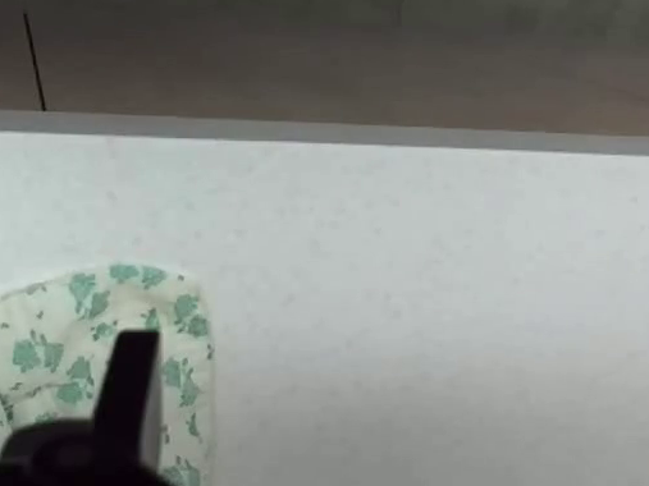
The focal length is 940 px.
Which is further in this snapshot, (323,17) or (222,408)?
(323,17)

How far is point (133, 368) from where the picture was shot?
138 millimetres

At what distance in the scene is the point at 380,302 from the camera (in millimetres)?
483

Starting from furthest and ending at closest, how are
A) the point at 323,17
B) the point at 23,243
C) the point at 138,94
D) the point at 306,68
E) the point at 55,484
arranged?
the point at 323,17
the point at 306,68
the point at 138,94
the point at 23,243
the point at 55,484

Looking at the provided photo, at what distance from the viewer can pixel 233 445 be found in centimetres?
48.5

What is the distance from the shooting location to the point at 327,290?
47.0cm

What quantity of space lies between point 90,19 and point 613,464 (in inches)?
23.49

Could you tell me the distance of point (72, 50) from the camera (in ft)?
2.20

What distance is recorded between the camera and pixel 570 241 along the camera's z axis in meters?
0.51

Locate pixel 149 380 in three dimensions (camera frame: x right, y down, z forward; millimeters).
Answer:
(-26, 20, 135)

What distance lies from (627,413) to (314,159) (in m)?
0.26

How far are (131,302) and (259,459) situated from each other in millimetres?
118

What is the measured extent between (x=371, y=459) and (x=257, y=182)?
176mm

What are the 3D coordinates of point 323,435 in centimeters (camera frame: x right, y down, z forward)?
(-0.1, 10.3, 50.0)

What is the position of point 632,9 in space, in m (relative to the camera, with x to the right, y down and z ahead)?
(0.463, -0.353, 1.479)

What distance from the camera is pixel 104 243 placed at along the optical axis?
0.42 metres

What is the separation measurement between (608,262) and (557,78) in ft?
0.92

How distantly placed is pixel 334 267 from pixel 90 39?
0.38 metres

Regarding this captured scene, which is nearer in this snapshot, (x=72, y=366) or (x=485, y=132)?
(x=72, y=366)

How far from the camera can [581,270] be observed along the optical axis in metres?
0.52

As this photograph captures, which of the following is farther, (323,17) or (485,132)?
(323,17)

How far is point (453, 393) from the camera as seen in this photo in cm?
51.8

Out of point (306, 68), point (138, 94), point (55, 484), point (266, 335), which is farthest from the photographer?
point (306, 68)
